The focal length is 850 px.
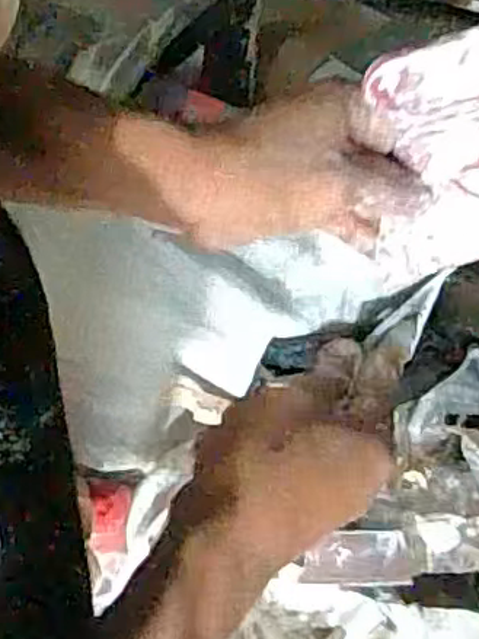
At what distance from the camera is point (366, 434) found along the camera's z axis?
361 mm

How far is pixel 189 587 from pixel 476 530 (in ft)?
1.500

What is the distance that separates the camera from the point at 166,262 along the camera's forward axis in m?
0.782

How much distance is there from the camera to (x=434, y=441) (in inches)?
30.14

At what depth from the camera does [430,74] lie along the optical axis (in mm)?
367

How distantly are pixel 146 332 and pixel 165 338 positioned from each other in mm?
21

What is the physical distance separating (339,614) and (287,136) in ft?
2.009

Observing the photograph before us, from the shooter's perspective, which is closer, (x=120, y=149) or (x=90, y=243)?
(x=120, y=149)

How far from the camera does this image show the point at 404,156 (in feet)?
1.286

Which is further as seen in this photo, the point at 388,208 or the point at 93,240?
the point at 93,240

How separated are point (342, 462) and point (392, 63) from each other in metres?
0.170

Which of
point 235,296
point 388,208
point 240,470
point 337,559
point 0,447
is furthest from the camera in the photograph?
point 235,296

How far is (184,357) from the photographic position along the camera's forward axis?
2.768 feet

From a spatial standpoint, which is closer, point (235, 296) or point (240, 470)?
point (240, 470)

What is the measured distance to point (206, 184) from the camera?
1.171 ft

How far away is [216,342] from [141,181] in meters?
0.464

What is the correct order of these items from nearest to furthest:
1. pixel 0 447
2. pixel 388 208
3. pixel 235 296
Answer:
pixel 0 447 < pixel 388 208 < pixel 235 296

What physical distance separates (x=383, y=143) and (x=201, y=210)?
0.296 ft

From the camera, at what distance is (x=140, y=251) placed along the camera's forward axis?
78.4 centimetres

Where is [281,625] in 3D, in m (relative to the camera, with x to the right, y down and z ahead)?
(0.040, 0.295, 0.837)

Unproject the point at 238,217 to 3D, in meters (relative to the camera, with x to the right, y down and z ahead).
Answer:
(-0.001, -0.044, 0.365)

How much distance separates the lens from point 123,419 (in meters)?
0.896

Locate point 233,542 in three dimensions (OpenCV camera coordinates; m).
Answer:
(-0.002, 0.082, 0.318)
